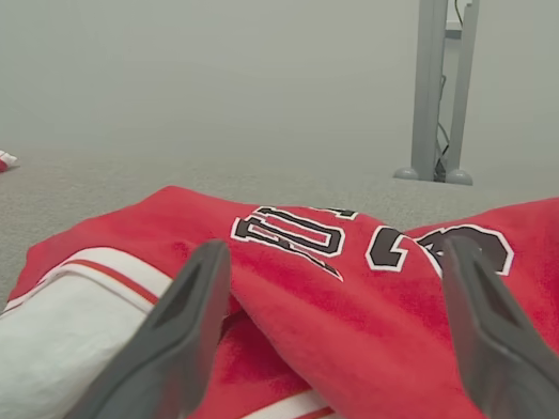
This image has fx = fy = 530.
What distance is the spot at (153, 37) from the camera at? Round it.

In this image, the depth of the spot at (153, 37) is roughly 83 cm.

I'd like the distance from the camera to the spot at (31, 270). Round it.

The camera is separated from the spot at (31, 270) by 31 cm.

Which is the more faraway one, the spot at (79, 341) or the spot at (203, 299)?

In terms of distance to the camera, between the spot at (79, 341) and the spot at (203, 299) the larger belongs to the spot at (79, 341).

